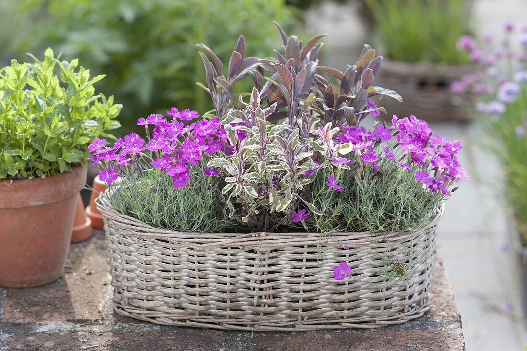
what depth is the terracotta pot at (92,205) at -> About 146.2 cm.
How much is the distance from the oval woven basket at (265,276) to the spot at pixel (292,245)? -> Just about 5.1 cm.
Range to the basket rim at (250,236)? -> The depth is 110.9 cm.
